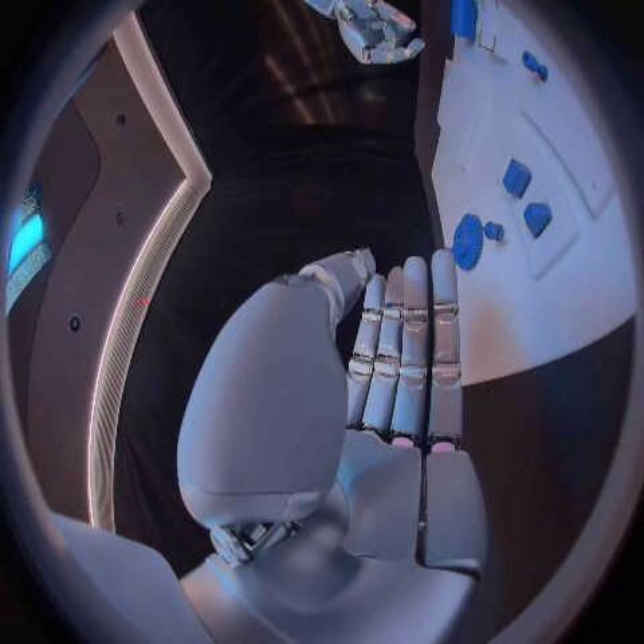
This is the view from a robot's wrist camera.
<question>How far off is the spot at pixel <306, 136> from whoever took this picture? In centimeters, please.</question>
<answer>About 123.9 cm.</answer>
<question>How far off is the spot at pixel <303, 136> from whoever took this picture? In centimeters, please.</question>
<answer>About 124.4 cm.</answer>
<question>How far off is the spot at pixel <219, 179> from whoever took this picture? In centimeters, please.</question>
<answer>About 142.3 cm.</answer>
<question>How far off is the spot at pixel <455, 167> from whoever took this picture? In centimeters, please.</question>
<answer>About 20.0 cm.</answer>
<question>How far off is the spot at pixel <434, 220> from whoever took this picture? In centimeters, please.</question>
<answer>About 33.7 cm.</answer>
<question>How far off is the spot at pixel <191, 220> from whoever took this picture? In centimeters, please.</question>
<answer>About 121.0 cm.</answer>
